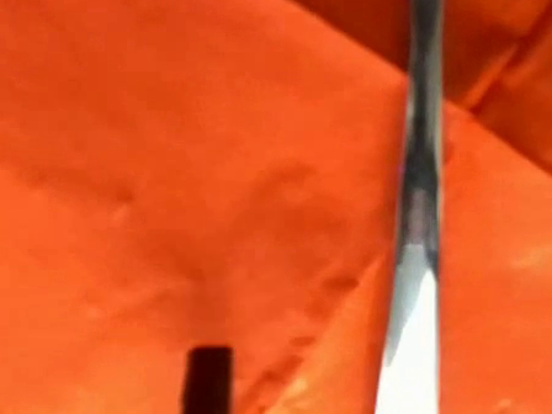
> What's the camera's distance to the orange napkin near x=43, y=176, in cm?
about 15.8 centimeters
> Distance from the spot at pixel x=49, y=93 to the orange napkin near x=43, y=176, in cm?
about 1.5 centimeters
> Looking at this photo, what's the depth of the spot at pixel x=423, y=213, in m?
about 0.159 meters
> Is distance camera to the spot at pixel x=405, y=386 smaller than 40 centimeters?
yes
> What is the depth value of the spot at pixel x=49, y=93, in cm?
about 15.2 centimeters
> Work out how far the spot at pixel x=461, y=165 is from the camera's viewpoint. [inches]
about 6.2 inches
